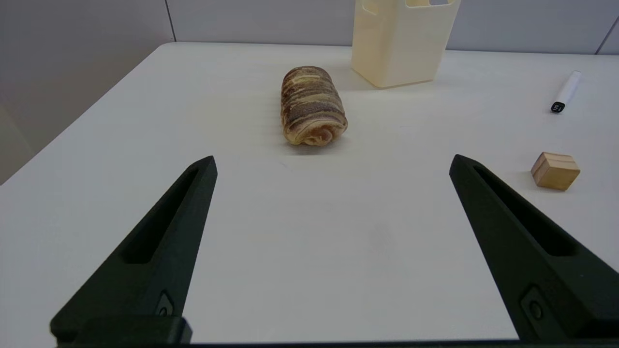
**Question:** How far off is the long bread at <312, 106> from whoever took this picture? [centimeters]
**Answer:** The camera is 32.2 cm from the long bread at <312, 106>.

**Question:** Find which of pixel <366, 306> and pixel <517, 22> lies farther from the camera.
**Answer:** Pixel <517, 22> is deeper.

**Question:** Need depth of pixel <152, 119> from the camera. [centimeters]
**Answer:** 37.8 cm or so.

